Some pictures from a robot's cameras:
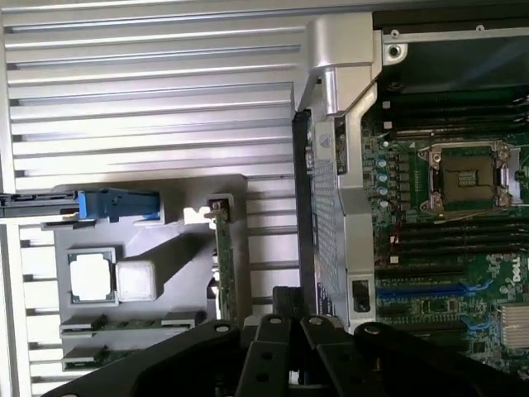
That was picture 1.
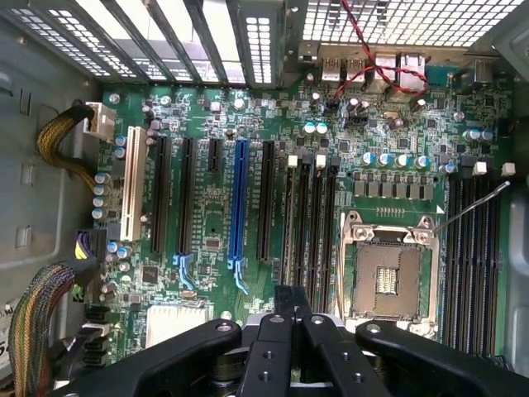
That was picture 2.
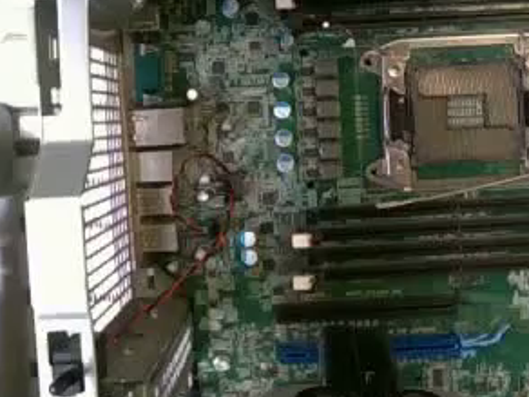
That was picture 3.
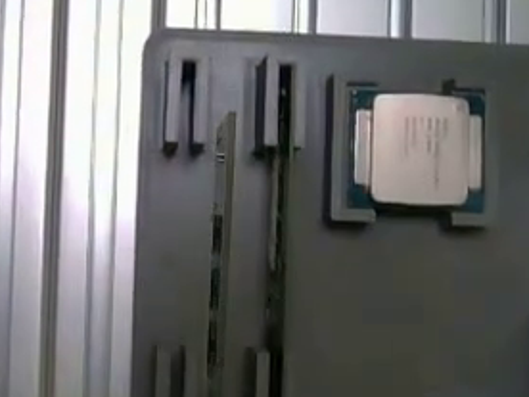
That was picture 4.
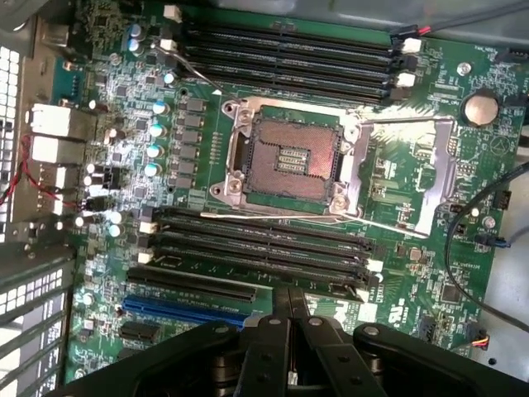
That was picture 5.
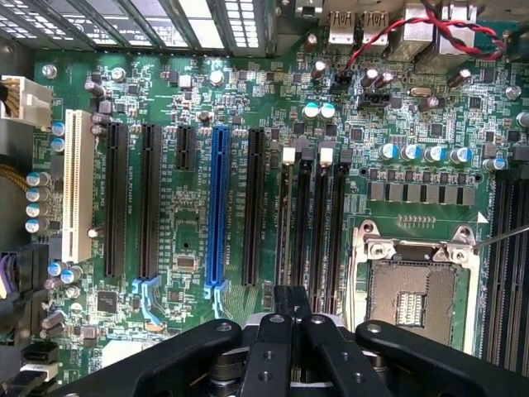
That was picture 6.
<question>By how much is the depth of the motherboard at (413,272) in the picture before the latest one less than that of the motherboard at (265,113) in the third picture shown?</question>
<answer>13.9 centimeters</answer>
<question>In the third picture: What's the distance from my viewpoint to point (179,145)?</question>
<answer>about 34.8 centimeters</answer>
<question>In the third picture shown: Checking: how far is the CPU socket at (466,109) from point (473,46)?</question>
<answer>about 3.2 centimeters</answer>
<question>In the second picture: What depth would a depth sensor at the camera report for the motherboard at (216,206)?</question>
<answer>about 25.5 centimeters</answer>
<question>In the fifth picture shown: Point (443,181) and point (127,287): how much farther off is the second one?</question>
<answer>about 8.2 centimeters</answer>
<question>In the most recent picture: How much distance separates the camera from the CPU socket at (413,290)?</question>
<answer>about 19.0 centimeters</answer>
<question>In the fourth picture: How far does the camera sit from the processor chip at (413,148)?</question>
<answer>about 29.9 centimeters</answer>
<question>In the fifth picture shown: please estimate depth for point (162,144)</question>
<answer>about 22.3 centimeters</answer>
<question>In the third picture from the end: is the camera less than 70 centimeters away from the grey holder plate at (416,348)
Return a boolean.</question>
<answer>true</answer>
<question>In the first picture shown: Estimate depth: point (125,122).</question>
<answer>about 36.4 centimeters</answer>
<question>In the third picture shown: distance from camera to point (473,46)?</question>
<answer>about 34.9 centimeters</answer>
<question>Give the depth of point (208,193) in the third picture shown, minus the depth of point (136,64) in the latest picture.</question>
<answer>16.4 centimeters</answer>
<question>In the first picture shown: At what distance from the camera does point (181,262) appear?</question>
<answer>about 31.0 centimeters</answer>
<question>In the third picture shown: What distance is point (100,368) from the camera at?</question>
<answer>about 22.4 centimeters</answer>
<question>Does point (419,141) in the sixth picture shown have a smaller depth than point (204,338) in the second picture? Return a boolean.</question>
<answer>false</answer>
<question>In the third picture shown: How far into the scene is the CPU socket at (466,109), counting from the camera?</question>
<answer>about 35.2 centimeters</answer>
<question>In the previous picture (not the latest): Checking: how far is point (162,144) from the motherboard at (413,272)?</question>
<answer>about 19.2 centimeters</answer>
